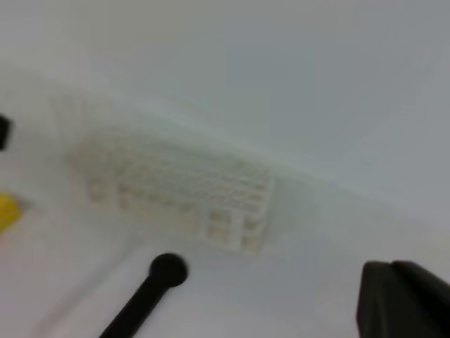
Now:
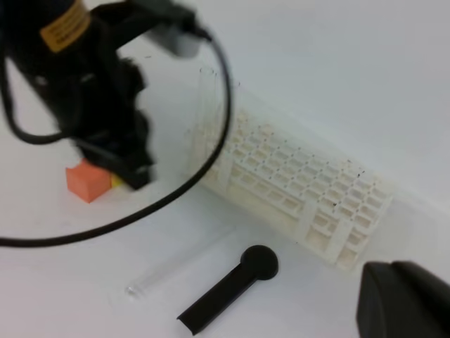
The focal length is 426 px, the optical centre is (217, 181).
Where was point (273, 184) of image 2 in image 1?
[164, 192]
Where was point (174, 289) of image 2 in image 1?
[84, 324]
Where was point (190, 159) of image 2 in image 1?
[76, 186]
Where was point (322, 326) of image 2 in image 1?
[237, 315]
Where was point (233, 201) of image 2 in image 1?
[130, 218]
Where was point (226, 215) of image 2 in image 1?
[125, 233]
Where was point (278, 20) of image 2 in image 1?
[134, 29]
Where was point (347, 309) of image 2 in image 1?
[257, 291]
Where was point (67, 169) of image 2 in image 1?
out of view
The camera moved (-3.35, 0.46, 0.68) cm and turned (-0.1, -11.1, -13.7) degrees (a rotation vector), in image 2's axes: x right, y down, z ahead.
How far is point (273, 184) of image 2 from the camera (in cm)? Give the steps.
Match in image 1: (164, 192)
Lens distortion: small
Without the rotation = (164, 192) rotated by (0.1, 11.1, 13.7) degrees = (245, 188)
Parallax in x = 245 - 273 = -28 px
Pixels from centre = 245 - 217 = 28 px
Depth = (focal length · move right - pixels from centre · move ahead) / parallax = (426 · (-3.35) - 28 · 0.68) / (-28) = (-1427.1 - 19.04) / (-28) = -1446.14 / (-28) = 51.6 cm
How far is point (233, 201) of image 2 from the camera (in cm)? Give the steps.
Match in image 1: (130, 218)
Lens distortion: small
Without the rotation = (130, 218) rotated by (0.1, 11.1, 13.7) degrees = (207, 205)
Parallax in x = 207 - 233 = -26 px
Pixels from centre = 207 - 217 = -10 px
Depth = (focal length · move right - pixels from centre · move ahead) / parallax = (426 · (-3.35) - (-10) · 0.68) / (-26) = (-1427.1 - (-6.8)) / (-26) = -1420.3 / (-26) = 54.6 cm
